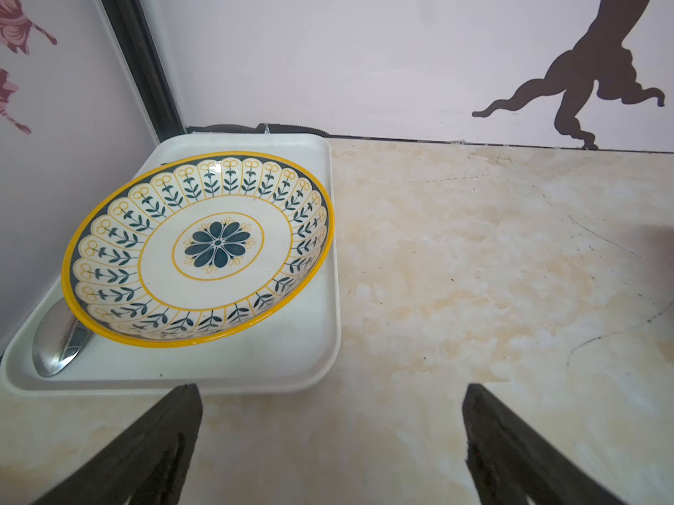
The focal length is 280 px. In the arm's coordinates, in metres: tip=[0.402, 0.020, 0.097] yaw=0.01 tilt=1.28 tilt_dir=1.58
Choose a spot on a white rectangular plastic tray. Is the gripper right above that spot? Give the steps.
White rectangular plastic tray: at (330, 280)
Spot straight below the gripper: (323, 461)
Offset right in the picture ~ 0.005 m
Offset up in the picture ~ 0.113 m
Picture right, in the arm's axes = (cos(yaw), sin(yaw)) = (cos(0.01), sin(0.01)) = (1.000, 0.010)
Picture up, in the arm's axes = (-sin(yaw), cos(yaw)) = (-0.010, 1.000)
Move = offset right * picture right + offset up * picture up = 0.005 * (1.000, 0.010) + 0.113 * (-0.010, 1.000) = (0.004, 0.113) m
Goal = tip + move = (0.402, 0.020) + (0.004, 0.113) = (0.406, 0.133) m
Length of the move = sqrt(0.004**2 + 0.113**2) = 0.113 m
Lined up (within 0.02 m)? 0.113 >= 0.02, so no
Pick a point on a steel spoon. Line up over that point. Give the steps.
Steel spoon: at (57, 345)
Spot straight below the gripper: (323, 461)
Offset right in the picture ~ -0.175 m
Offset up in the picture ~ 0.057 m
Picture right, in the arm's axes = (cos(yaw), sin(yaw)) = (cos(0.01), sin(0.01)) = (1.000, 0.010)
Picture up, in the arm's axes = (-sin(yaw), cos(yaw)) = (-0.010, 1.000)
Move = offset right * picture right + offset up * picture up = -0.175 * (1.000, 0.010) + 0.057 * (-0.010, 1.000) = (-0.176, 0.055) m
Goal = tip + move = (0.402, 0.020) + (-0.176, 0.055) = (0.226, 0.075) m
Length of the move = sqrt((-0.176)**2 + 0.055**2) = 0.184 m
Lined up before the move (within 0.02 m)? 0.184 >= 0.02, so no
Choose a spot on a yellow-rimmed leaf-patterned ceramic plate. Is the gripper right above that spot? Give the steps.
Yellow-rimmed leaf-patterned ceramic plate: at (201, 249)
Spot straight below the gripper: (323, 461)
Offset right in the picture ~ -0.104 m
Offset up in the picture ~ 0.136 m
Picture right, in the arm's axes = (cos(yaw), sin(yaw)) = (cos(0.01), sin(0.01)) = (1.000, 0.010)
Picture up, in the arm's axes = (-sin(yaw), cos(yaw)) = (-0.010, 1.000)
Move = offset right * picture right + offset up * picture up = -0.104 * (1.000, 0.010) + 0.136 * (-0.010, 1.000) = (-0.105, 0.135) m
Goal = tip + move = (0.402, 0.020) + (-0.105, 0.135) = (0.297, 0.155) m
Length of the move = sqrt((-0.105)**2 + 0.135**2) = 0.171 m
Lined up (within 0.02 m)? 0.171 >= 0.02, so no
